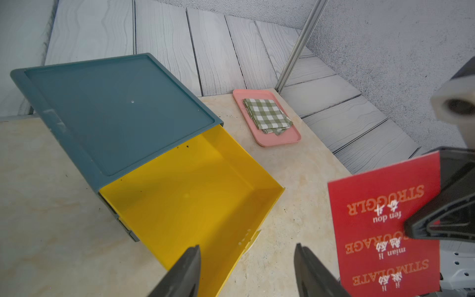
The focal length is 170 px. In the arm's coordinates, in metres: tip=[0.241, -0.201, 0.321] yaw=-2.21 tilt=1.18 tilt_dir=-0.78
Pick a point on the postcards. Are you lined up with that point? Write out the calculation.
Postcards: at (380, 231)
Spot straight below the gripper: (191, 287)
Gap right in the image ≈ 0.137 m
Gap up in the image ≈ 0.026 m
Image right, in the arm's axes = (cos(yaw), sin(yaw)) = (cos(-2.21), sin(-2.21)) = (-0.597, -0.803)
Image up, in the arm's axes = (-sin(yaw), cos(yaw)) = (0.803, -0.597)
Move = gap right × image right + gap up × image up = 0.137 × (-0.597, -0.803) + 0.026 × (0.803, -0.597) = (-0.061, -0.126) m
Goal = tip + move = (0.241, -0.201) + (-0.061, -0.126) = (0.180, -0.327) m
Length of the move = √((-0.061)² + (-0.126)²) = 0.140 m
Lined up (within 0.02 m)? 0.140 ≥ 0.02, so no
